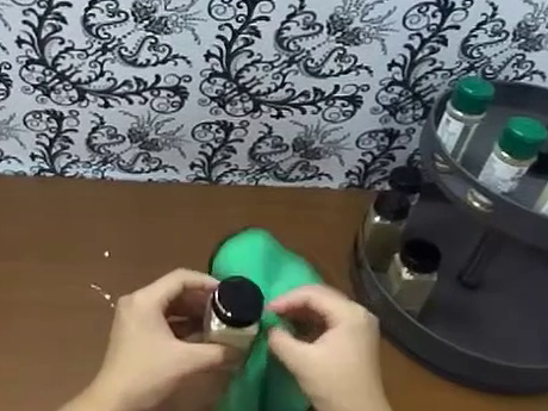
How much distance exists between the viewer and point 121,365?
496 millimetres

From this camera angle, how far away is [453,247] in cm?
86.0

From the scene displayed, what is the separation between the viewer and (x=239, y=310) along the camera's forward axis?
0.523m

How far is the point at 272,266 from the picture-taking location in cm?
60.0

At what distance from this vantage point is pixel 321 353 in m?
0.521

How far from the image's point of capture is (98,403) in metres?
0.483

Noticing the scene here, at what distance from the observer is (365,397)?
0.519 metres
